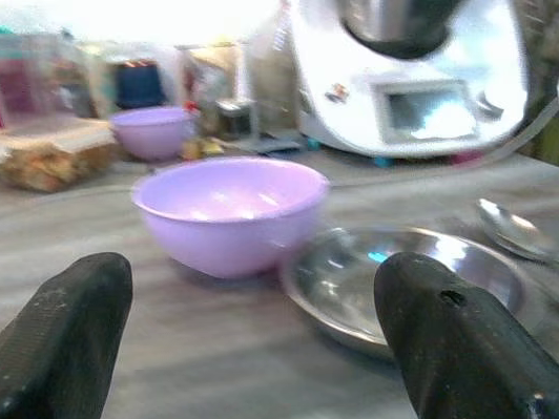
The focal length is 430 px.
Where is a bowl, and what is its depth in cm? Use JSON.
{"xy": [243, 235], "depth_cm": 27.8}
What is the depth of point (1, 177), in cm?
57.1
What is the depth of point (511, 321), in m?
0.07
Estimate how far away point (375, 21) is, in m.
0.58
